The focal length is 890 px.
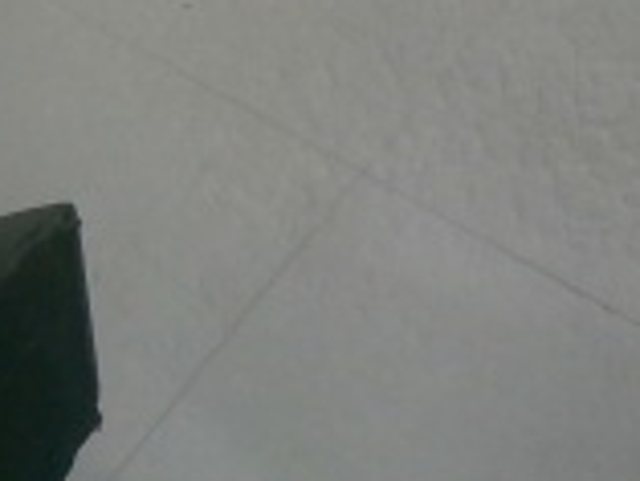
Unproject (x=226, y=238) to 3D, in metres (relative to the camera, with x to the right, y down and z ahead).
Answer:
(-0.017, -0.001, 0.177)

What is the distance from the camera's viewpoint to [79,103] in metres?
0.21

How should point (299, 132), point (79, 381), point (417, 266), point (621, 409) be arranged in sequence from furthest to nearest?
1. point (299, 132)
2. point (417, 266)
3. point (621, 409)
4. point (79, 381)

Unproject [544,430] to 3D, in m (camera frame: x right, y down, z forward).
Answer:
(0.036, 0.030, 0.139)

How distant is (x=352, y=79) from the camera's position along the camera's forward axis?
185 mm

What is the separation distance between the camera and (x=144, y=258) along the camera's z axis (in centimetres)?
18.1

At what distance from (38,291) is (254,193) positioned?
0.324 ft

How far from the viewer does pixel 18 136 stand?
0.685 feet

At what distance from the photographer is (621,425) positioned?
0.445ft

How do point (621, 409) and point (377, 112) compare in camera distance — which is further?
point (377, 112)

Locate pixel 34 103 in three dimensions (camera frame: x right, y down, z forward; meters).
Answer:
(-0.064, -0.032, 0.212)

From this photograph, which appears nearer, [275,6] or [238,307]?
[238,307]

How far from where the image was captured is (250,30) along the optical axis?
202 millimetres

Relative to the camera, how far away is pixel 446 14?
0.19 meters

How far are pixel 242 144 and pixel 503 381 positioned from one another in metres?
0.07

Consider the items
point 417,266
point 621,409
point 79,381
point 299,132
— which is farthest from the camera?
point 299,132

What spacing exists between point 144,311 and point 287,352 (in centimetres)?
3.1

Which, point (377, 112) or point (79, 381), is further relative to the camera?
point (377, 112)

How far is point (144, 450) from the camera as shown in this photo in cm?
16.1

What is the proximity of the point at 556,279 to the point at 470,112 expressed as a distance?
1.59 inches

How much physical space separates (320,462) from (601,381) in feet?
0.16

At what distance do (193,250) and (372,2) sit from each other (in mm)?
67

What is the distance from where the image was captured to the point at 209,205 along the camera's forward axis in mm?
182
